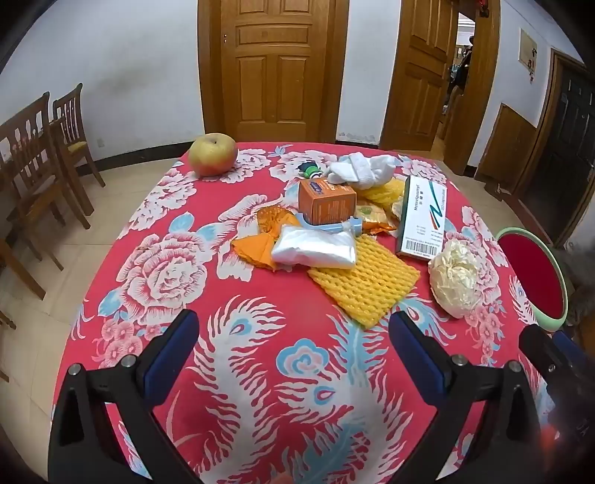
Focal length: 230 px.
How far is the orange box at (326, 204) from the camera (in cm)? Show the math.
True size ≈ 4.5 cm
Endpoints: (326, 224), (327, 181)
Size in pixels = √((327 - 326)² + (224 - 181)²) = 43 px
Depth = focal length · true size / size in pixels = 230 · 4.5 / 43 = 24.1 cm
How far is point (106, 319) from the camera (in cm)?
15.5
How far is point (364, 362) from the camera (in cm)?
15.3
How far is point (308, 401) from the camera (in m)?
0.13
